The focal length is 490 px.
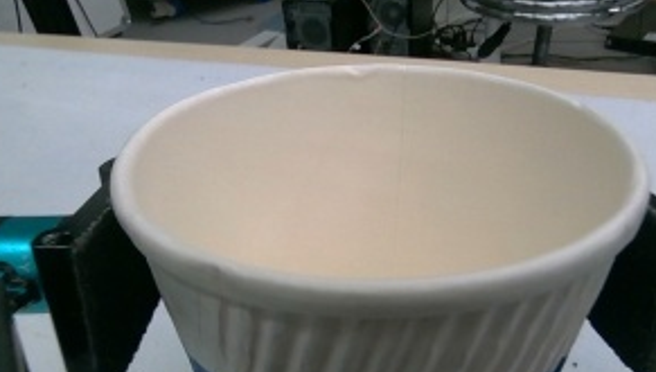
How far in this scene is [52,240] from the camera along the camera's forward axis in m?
0.072

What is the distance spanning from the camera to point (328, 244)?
0.359 ft

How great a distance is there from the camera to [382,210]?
0.366 feet

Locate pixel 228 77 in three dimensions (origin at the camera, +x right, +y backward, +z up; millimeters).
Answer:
(-69, -342, 75)

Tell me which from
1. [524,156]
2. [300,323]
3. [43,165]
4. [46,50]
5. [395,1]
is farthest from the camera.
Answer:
[395,1]

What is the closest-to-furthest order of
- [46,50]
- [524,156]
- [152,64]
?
[524,156], [152,64], [46,50]

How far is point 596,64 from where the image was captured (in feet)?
5.587

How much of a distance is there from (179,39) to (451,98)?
255.5cm

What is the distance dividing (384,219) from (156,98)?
10.21 inches

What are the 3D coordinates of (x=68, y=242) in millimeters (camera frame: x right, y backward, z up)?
(-38, -71, -8)

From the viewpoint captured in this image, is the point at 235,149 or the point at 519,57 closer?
the point at 235,149

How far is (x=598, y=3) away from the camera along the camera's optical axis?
0.776 metres

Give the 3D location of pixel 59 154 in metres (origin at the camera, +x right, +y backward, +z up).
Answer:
(-0.154, -0.278, 0.018)

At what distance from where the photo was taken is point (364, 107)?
11.2 cm

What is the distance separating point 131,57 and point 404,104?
0.349m

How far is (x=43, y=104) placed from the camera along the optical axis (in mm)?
340

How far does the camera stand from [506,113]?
0.102 metres

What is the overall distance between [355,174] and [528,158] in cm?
3.6

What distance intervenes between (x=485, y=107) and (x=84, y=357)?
3.49 inches

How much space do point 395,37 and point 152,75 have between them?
54.03 inches

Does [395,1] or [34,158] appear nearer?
[34,158]

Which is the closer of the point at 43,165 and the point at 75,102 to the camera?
the point at 43,165

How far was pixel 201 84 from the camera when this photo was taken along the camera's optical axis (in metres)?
0.337
